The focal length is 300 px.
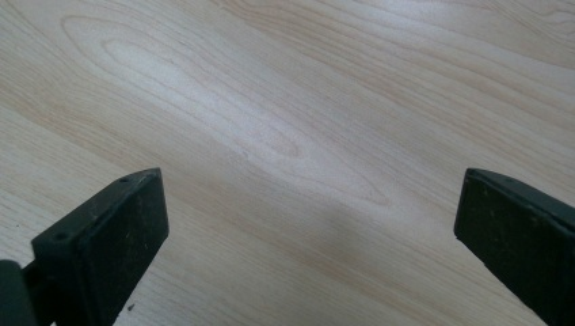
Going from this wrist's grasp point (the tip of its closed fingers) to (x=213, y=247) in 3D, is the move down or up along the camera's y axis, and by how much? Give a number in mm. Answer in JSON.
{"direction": "down", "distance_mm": 29}

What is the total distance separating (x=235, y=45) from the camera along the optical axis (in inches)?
5.70

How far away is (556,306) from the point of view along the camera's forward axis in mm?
61

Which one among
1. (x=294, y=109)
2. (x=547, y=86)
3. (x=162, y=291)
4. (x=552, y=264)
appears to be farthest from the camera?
(x=547, y=86)

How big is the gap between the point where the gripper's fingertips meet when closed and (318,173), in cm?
2.5

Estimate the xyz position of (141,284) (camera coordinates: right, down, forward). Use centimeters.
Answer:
(-5.9, 4.9, 11.8)

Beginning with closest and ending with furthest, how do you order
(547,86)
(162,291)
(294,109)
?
1. (162,291)
2. (294,109)
3. (547,86)

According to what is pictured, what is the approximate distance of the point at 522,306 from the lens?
0.135 m

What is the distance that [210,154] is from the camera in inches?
5.22

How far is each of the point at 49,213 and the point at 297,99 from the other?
0.117m

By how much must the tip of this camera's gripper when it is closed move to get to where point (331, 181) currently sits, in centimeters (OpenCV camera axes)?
(1.2, 0.2, 2.4)

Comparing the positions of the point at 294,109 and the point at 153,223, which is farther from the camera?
the point at 294,109

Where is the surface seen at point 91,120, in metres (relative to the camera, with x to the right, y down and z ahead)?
(-0.086, -0.019, 0.129)

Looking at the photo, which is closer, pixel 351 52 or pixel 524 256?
pixel 524 256

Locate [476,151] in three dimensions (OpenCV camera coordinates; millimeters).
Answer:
(97, -6, 149)

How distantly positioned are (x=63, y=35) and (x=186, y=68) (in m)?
0.057

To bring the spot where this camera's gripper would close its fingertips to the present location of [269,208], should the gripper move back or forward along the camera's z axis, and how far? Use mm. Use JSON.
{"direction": "forward", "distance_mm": 18}

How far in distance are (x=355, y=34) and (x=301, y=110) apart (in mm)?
53

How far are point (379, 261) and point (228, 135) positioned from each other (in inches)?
3.49

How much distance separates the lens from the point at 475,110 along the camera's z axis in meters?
0.154

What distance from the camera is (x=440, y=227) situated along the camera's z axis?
138 millimetres

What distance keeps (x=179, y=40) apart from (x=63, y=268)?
0.118 m

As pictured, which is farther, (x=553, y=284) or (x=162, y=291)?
(x=162, y=291)

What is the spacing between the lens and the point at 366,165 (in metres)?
0.141

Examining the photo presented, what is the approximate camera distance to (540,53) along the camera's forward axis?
0.551 feet

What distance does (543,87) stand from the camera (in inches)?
6.42
